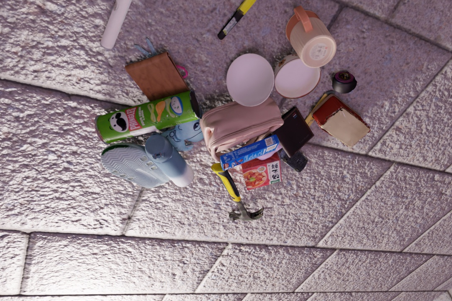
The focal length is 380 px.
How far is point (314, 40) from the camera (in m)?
0.778
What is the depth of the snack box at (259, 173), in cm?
116.6
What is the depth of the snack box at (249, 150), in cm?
101.0
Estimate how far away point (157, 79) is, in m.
0.840
